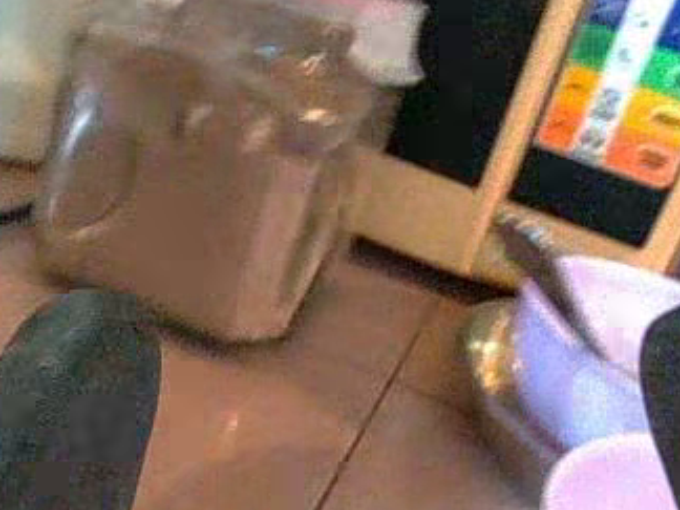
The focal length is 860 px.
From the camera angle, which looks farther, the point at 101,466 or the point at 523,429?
the point at 523,429

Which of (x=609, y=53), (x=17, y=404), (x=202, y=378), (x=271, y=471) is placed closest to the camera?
(x=17, y=404)

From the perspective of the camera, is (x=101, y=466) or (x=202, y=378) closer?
(x=101, y=466)

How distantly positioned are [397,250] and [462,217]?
39mm

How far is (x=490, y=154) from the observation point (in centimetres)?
41.4

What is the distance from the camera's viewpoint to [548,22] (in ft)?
1.284

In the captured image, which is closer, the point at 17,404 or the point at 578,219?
the point at 17,404

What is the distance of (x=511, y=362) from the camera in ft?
1.027

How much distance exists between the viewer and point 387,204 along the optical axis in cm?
43.4

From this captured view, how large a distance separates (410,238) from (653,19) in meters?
0.152

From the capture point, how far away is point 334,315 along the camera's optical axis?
0.394 meters

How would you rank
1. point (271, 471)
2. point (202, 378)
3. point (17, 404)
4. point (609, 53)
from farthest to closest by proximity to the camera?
point (609, 53) → point (202, 378) → point (271, 471) → point (17, 404)

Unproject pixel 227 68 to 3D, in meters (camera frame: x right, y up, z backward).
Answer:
(-0.038, 0.064, -0.292)

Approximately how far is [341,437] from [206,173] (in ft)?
0.354

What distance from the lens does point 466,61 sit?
40.5cm

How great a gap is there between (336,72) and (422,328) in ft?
0.499

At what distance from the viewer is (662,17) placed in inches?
14.96

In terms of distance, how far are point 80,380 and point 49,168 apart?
0.261 m

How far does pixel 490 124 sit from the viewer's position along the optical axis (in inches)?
16.15

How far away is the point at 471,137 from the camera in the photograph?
1.358ft

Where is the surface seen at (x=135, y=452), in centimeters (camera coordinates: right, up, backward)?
(-2.3, -2.2, -9.4)

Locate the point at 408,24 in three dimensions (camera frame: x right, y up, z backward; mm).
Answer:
(26, 87, -324)

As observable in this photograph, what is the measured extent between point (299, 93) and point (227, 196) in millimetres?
45
